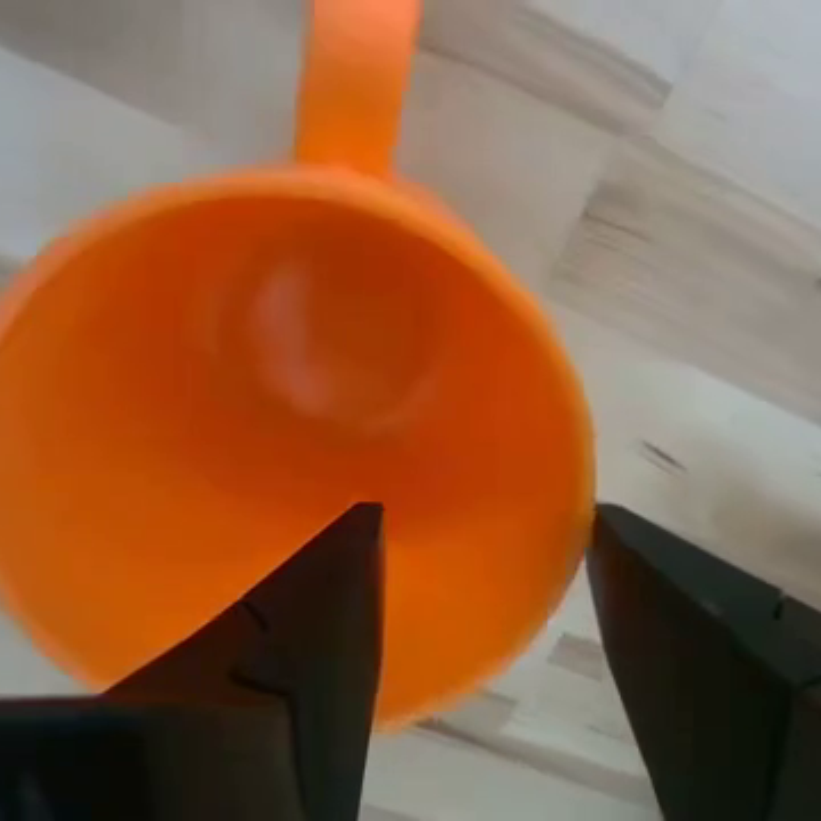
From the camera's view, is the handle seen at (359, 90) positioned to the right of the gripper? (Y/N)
N.
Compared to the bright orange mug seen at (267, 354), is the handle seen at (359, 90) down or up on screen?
Up.
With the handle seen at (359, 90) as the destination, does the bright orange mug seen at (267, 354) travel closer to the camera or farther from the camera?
Closer.
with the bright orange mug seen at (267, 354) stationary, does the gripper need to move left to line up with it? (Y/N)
Y.
